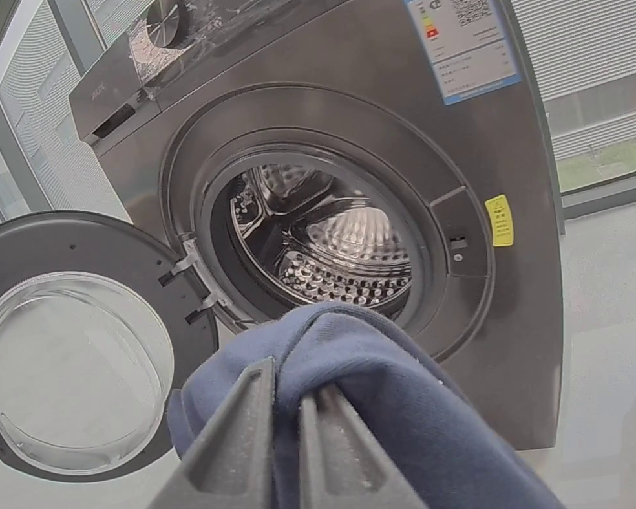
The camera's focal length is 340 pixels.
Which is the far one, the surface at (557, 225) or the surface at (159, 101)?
The surface at (159, 101)
